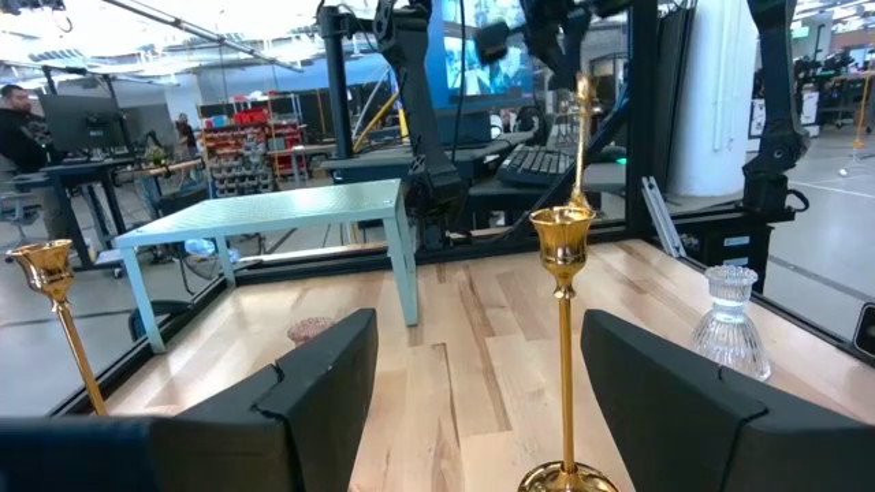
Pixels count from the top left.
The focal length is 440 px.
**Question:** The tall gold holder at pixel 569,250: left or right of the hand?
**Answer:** right

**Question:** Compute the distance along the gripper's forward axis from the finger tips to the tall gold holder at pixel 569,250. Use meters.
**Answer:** 0.104

